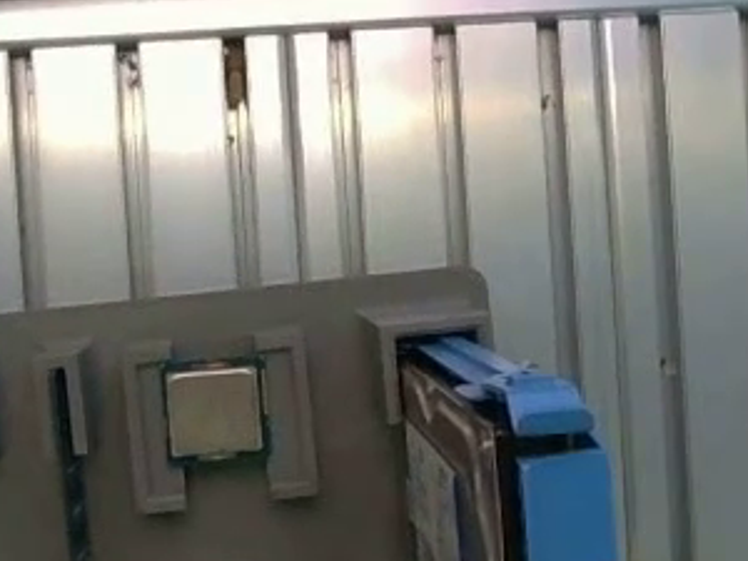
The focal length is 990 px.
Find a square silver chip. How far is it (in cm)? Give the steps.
Position in the image: (213, 402)
Endpoints: (169, 415), (261, 408)
Size in the image = √((261 − 169)² + (415 − 408)²) = 92 px
Physical size ≈ 3.3 cm
Distance = focal length × physical size / size in the image = 990 × 3.3 / 92 = 35.5 cm
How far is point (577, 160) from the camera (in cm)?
37.7
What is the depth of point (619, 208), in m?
0.378
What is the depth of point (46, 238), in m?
0.368
